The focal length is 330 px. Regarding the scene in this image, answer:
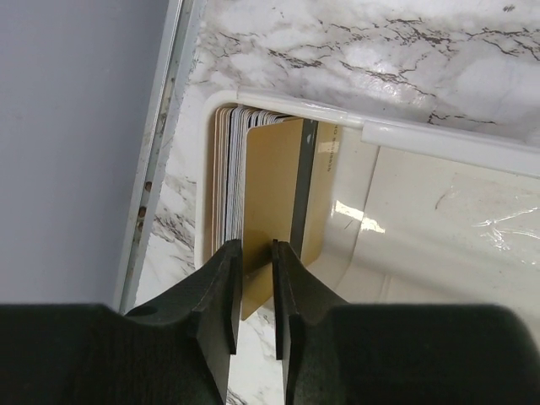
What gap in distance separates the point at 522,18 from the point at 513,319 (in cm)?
15.2

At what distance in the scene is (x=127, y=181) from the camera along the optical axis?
29.6 cm

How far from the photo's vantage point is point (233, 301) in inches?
4.60

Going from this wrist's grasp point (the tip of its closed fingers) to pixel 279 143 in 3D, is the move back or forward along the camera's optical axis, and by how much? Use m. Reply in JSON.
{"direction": "back", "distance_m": 0.028}

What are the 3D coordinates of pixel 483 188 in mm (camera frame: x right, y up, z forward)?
(97, 8, 151)

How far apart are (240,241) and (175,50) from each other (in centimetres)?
16.0

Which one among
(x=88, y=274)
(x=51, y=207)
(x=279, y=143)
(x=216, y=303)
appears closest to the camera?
(x=216, y=303)

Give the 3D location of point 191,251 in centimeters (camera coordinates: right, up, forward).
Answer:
(-6.2, -3.4, 25.2)

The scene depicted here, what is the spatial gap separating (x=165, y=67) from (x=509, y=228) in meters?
0.232

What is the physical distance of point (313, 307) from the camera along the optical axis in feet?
0.245

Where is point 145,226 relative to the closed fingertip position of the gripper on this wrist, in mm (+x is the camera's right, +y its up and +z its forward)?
(-105, 1, 141)

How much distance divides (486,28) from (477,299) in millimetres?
126

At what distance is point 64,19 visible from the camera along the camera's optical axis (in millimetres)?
182

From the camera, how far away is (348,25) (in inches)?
6.26

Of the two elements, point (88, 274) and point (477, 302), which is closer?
point (477, 302)

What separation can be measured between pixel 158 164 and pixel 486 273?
0.766 ft

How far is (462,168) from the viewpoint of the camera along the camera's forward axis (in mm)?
152

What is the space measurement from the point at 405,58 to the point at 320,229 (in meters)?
0.093

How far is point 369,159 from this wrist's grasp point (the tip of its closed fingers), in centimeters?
7.4

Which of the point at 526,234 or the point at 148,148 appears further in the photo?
the point at 148,148

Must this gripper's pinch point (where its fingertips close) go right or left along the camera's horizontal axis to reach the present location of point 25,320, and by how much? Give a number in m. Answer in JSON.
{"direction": "left", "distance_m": 0.018}

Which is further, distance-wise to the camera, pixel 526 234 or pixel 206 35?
pixel 206 35

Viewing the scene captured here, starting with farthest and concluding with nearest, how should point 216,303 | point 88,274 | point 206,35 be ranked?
point 88,274, point 206,35, point 216,303

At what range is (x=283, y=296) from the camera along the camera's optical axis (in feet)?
0.277

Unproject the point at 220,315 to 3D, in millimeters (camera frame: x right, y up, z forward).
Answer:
(-14, -30, 92)

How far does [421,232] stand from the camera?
0.170 meters

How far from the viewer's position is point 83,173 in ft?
0.821
